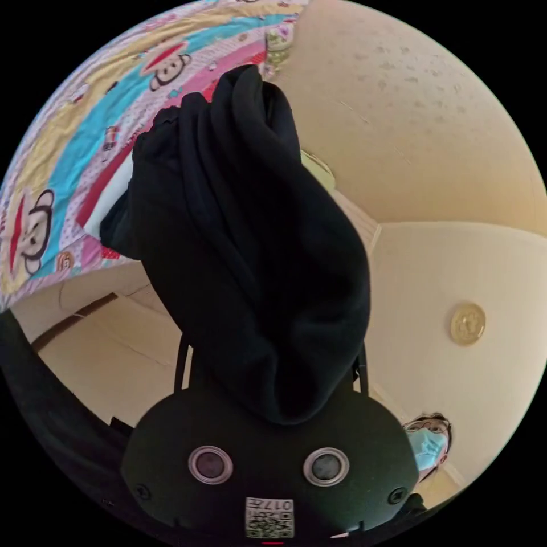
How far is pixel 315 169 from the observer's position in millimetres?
1444
